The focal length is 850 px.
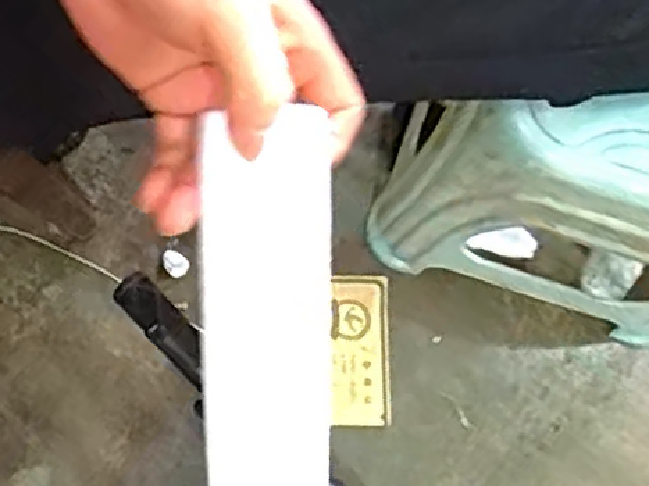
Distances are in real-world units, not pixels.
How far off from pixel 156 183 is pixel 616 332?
0.548 meters

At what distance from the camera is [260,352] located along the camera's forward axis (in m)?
0.365

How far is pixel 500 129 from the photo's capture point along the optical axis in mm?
593

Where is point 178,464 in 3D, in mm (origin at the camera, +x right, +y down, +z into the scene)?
(-127, 192, 717)

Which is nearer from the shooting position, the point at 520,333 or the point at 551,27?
the point at 551,27

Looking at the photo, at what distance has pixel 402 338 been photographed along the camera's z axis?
2.478 feet

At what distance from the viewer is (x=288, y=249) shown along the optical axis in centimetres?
35.4

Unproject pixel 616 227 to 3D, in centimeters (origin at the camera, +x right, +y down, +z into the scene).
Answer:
(19.2, -1.0, 60.7)

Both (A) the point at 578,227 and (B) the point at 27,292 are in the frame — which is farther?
(B) the point at 27,292

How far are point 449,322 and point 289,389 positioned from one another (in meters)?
0.413

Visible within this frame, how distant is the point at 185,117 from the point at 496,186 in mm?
289

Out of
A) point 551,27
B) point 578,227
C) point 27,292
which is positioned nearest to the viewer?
point 551,27

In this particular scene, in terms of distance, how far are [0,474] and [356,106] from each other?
0.498 meters

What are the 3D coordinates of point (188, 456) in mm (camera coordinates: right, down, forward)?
(-119, 185, 720)

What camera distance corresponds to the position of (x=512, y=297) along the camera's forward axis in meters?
0.778

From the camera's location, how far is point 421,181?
0.675 meters

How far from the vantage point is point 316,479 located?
15.29 inches

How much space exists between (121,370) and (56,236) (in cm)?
13.3

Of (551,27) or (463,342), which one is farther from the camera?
(463,342)

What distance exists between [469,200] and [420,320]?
16.4 cm

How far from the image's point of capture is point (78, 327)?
730mm

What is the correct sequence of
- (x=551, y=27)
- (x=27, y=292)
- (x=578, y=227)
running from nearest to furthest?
(x=551, y=27) → (x=578, y=227) → (x=27, y=292)

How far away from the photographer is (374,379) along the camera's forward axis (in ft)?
2.408
